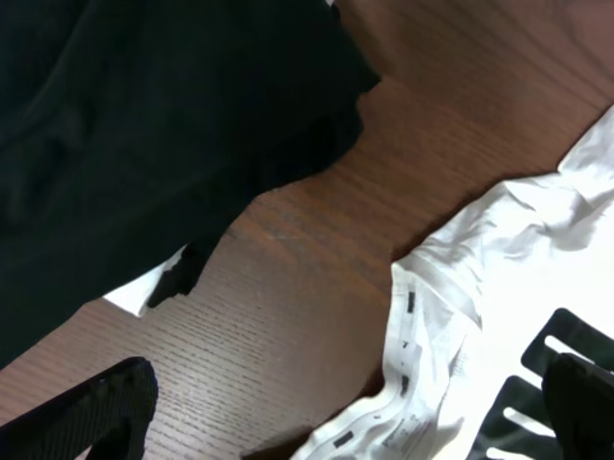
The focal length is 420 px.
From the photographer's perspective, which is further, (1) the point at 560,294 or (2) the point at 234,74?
(1) the point at 560,294

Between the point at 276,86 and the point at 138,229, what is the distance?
0.293ft

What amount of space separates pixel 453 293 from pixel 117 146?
8.47 inches

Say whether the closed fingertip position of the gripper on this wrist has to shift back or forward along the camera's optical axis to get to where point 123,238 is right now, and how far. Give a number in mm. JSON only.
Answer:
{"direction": "forward", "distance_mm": 93}

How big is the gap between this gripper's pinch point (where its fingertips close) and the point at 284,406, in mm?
198

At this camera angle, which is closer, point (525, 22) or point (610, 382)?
point (610, 382)

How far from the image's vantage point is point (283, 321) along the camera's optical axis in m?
0.274

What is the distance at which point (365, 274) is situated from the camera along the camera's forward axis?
0.275m

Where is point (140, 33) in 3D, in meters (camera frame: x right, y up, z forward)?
(-0.073, 0.087, 0.191)

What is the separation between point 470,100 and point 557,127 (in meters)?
0.068

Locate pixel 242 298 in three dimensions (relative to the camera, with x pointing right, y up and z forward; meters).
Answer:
(-0.041, -0.044, 0.274)

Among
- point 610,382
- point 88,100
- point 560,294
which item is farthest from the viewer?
point 560,294

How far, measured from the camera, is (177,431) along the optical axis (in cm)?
27.3

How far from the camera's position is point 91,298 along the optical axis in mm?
204

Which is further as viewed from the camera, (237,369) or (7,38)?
(237,369)

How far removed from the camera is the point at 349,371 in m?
0.274

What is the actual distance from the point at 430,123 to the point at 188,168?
0.552 feet

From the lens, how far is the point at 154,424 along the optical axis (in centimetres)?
27.3

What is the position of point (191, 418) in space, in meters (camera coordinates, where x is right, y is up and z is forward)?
(-0.073, -0.121, 0.273)

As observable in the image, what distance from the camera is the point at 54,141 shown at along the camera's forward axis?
0.627 ft

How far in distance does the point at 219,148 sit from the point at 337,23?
8.2cm

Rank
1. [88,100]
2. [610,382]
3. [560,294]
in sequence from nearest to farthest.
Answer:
[610,382], [88,100], [560,294]

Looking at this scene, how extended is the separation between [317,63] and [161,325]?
18.6 cm

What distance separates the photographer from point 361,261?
27.5 centimetres

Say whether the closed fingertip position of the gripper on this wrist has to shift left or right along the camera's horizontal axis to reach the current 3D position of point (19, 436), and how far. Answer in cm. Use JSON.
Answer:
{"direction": "left", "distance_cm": 5.0}

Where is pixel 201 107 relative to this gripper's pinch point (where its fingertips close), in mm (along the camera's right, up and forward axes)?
(-56, 89, 97)

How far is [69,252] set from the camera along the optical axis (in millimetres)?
186
